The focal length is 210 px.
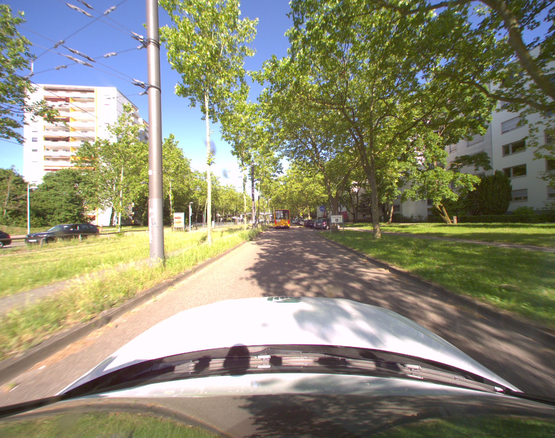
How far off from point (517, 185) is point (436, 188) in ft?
46.3

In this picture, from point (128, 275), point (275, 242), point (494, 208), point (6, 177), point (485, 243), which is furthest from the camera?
point (6, 177)

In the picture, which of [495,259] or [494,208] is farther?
[494,208]

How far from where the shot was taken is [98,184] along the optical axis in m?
43.5

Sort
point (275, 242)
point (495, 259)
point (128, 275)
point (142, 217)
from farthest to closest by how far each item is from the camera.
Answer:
point (142, 217) > point (275, 242) > point (495, 259) > point (128, 275)

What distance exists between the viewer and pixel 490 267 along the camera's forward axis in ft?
17.9

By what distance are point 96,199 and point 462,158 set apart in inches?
2287

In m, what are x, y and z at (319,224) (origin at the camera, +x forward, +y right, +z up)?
(27.40, 5.03, -0.84)

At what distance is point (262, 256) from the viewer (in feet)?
27.9

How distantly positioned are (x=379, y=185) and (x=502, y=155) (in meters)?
15.8

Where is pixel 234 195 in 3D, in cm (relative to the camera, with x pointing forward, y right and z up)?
(5260, -1197, 560)

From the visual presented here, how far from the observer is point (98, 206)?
3850 centimetres

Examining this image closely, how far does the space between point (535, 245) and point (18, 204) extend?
5410cm

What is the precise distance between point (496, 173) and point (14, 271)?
35.4m

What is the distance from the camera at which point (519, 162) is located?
23.5m

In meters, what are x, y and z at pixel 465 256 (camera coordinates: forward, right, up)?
(6.82, 6.06, -1.24)

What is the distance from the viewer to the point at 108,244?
13516 millimetres

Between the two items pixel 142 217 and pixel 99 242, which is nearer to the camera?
pixel 99 242

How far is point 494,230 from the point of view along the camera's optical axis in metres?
13.6

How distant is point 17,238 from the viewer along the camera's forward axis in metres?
11.5

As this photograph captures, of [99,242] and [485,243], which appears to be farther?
[99,242]

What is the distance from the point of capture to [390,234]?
50.9 ft

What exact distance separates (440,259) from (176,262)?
7.90 m
